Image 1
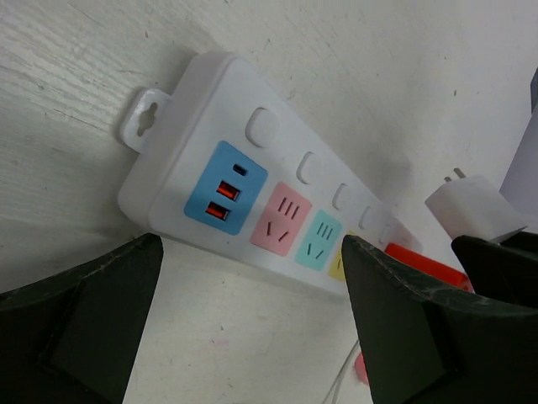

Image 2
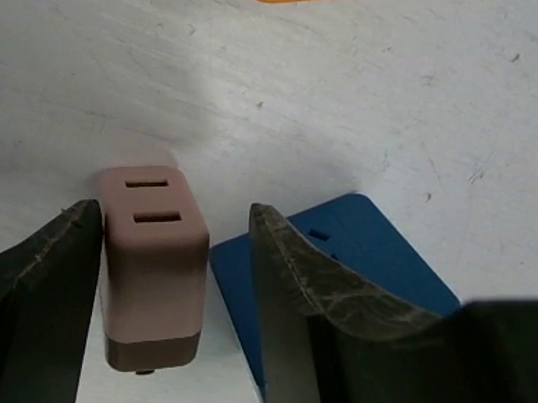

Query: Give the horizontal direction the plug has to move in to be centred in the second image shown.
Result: Right
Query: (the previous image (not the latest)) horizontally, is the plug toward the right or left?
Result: Right
